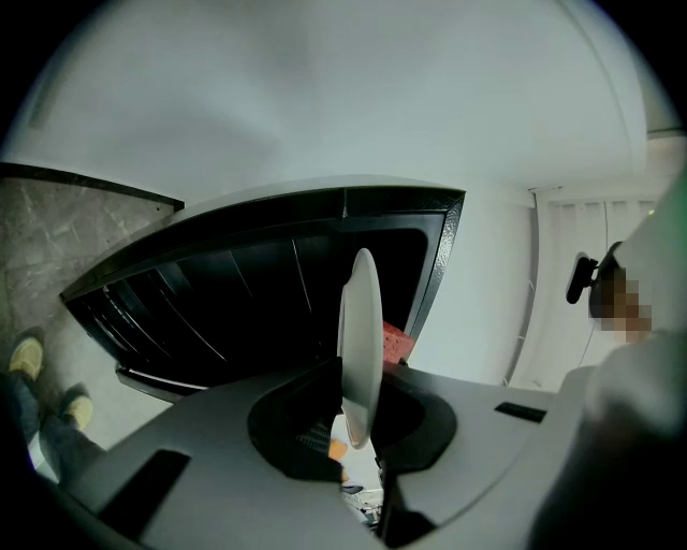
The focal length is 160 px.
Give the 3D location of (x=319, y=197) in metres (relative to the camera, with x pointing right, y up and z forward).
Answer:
(-0.020, 0.055, 0.109)

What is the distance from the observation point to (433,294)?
0.186m

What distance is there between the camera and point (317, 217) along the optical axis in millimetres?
117

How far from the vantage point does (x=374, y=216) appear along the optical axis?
121 mm

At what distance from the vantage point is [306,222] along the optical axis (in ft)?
0.390

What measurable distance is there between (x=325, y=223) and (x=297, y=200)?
1.07 inches

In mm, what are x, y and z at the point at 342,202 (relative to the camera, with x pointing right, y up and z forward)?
(-3, 53, 113)

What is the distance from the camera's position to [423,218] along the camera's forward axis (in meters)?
0.124

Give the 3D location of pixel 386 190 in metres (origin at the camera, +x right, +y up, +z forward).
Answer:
(0.030, 0.063, 0.112)

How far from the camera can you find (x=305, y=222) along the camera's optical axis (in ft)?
0.389

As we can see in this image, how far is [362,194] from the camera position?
0.366 feet

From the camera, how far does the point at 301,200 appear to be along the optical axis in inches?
4.29

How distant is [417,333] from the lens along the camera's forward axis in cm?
23.1
